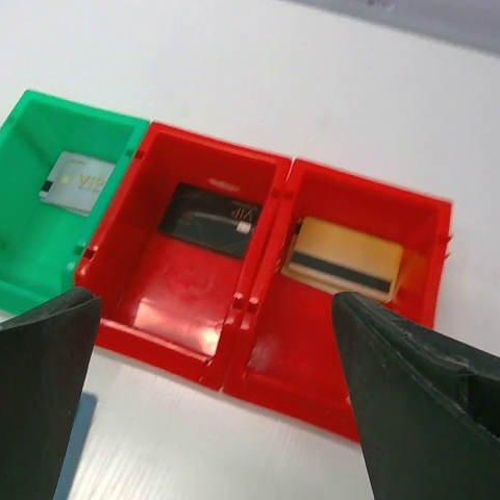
Query: Were the wrist camera rolled upside down about its lens axis, would the black card at pixel (x=210, y=220) show up to the left or right of the silver card at pixel (x=78, y=181)?
Result: left
Query: Would you need to add to the silver card at pixel (x=78, y=181)'s x-coordinate to reach the centre's x?
Result: yes
